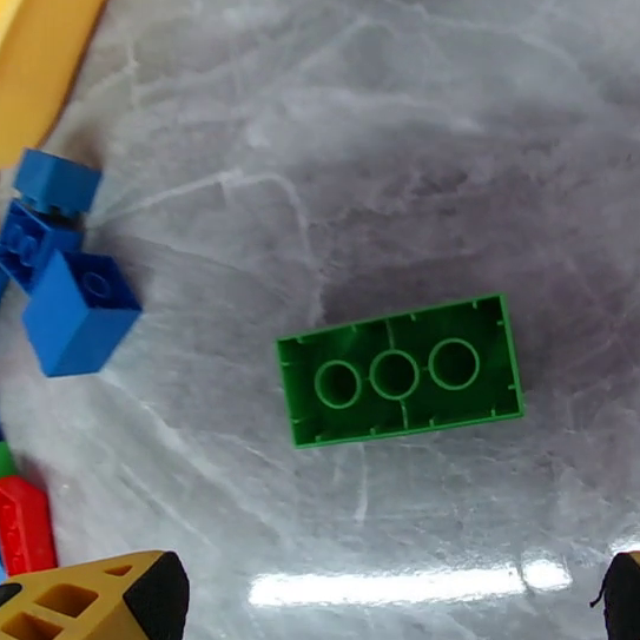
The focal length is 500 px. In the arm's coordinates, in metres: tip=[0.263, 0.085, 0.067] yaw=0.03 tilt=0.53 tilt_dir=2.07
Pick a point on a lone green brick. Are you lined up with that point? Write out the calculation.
Lone green brick: pixel (400, 370)
Going straight down, the gripper lands at: (449, 499)
Error right in the image ≈ -0.011 m
Error up in the image ≈ 0.041 m
Image right, in the arm's axes = (cos(yaw), sin(yaw)) = (cos(0.03), sin(0.03)) = (1.000, 0.030)
Image up, in the arm's axes = (-sin(yaw), cos(yaw)) = (-0.030, 1.000)
Move = error right · image right + error up · image up = -0.011 · (1.000, 0.030) + 0.041 · (-0.030, 1.000) = (-0.012, 0.041) m
Target = tip + move = (0.263, 0.085) + (-0.012, 0.041) = (0.251, 0.126) m
Length of the move = √((-0.012)² + 0.041²) = 0.043 m
Lined up (within 0.02 m)? 0.043 ≥ 0.02, so no
